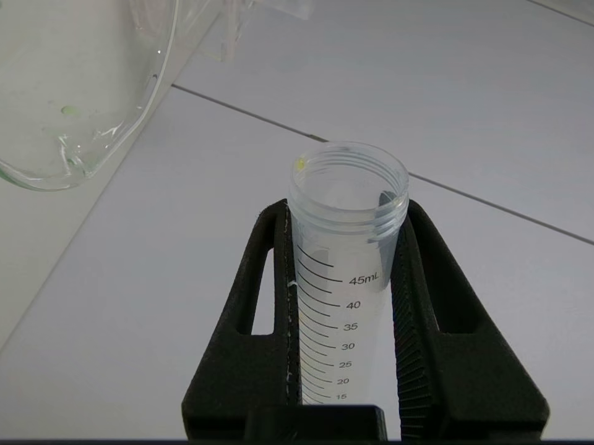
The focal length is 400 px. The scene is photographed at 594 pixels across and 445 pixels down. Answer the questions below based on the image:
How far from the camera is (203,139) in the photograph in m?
0.396

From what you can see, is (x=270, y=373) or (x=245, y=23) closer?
(x=270, y=373)

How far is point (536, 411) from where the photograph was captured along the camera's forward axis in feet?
0.293

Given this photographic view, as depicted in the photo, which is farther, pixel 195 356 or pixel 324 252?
pixel 195 356

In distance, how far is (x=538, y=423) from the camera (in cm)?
8.7

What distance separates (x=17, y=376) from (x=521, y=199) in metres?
0.480

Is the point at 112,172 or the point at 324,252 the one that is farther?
the point at 112,172

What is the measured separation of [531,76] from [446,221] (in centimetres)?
26.6

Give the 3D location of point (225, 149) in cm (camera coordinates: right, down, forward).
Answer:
(-6.9, -7.1, 39.5)

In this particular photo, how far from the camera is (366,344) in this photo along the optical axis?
0.600 ft

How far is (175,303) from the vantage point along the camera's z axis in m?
0.324

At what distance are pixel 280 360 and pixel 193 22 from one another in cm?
36.8

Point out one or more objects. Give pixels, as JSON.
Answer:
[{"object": "clear graduated test tube", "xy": [345, 259]}]

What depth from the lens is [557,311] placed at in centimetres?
37.7

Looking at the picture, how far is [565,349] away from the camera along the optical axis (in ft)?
1.183

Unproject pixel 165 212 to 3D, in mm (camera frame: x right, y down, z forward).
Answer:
(-115, -8, 357)

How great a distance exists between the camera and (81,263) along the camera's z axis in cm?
32.6

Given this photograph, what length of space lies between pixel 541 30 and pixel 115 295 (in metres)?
0.636
